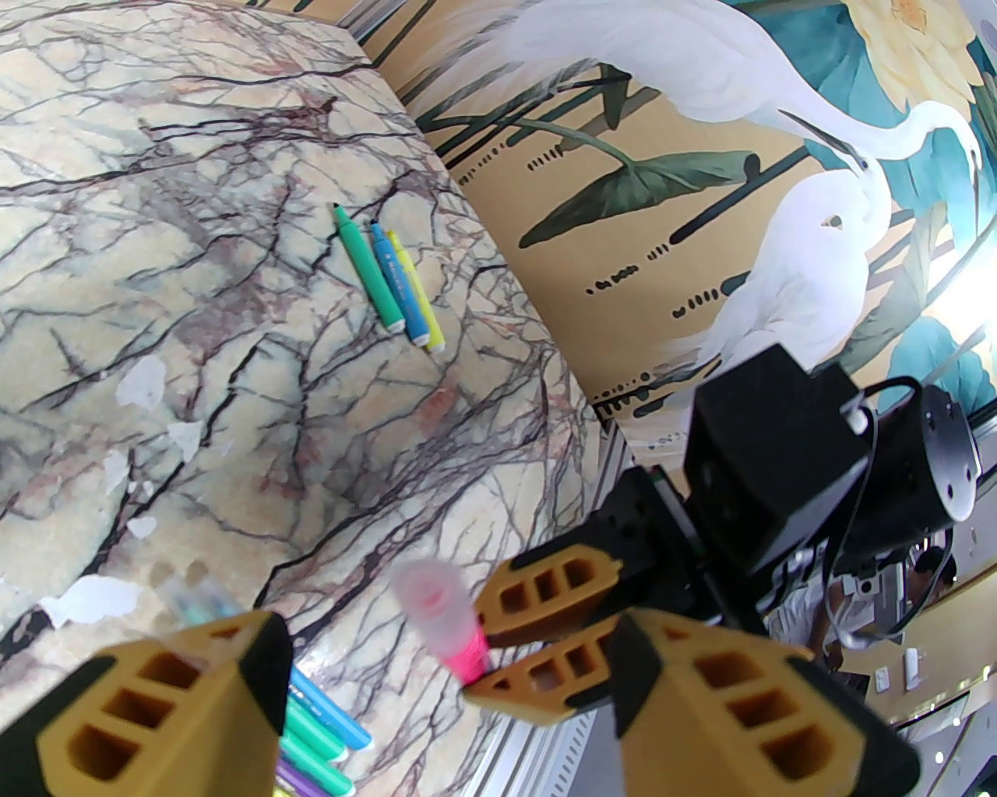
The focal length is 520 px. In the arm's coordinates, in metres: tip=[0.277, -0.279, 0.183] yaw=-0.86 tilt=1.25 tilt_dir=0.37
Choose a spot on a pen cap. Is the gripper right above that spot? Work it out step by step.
Pen cap: pixel (441, 602)
Where the gripper would land: (159, 642)
Error right in the picture ≈ 0.014 m
Error up in the picture ≈ 0.008 m
Picture right, in the arm's axes = (cos(yaw), sin(yaw)) = (cos(-0.86), sin(-0.86)) = (0.652, -0.758)
Picture up, in the arm's axes = (-sin(yaw), cos(yaw)) = (0.758, 0.652)
Move = error right · picture right + error up · picture up = 0.014 · (0.652, -0.758) + 0.008 · (0.758, 0.652) = (0.015, -0.005) m
Target = tip + move = (0.277, -0.279) + (0.015, -0.005) = (0.292, -0.284) m
Distance to move = √(0.015² + (-0.005)²) = 0.016 m
Lined up (within 0.02 m)? 0.016 < 0.02, so yes
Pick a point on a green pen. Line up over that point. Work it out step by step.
Green pen: pixel (358, 250)
Where the gripper would land: (159, 642)
Error right in the picture ≈ 0.079 m
Error up in the picture ≈ 0.313 m
Picture right, in the arm's axes = (cos(yaw), sin(yaw)) = (cos(-0.86), sin(-0.86)) = (0.652, -0.758)
Picture up, in the arm's axes = (-sin(yaw), cos(yaw)) = (0.758, 0.652)
Move = error right · picture right + error up · picture up = 0.079 · (0.652, -0.758) + 0.313 · (0.758, 0.652) = (0.289, 0.144) m
Target = tip + move = (0.277, -0.279) + (0.289, 0.144) = (0.566, -0.135) m
Distance to move = √(0.289² + 0.144²) = 0.323 m
Already lined up (within 0.02 m)? 0.323 ≥ 0.02, so no
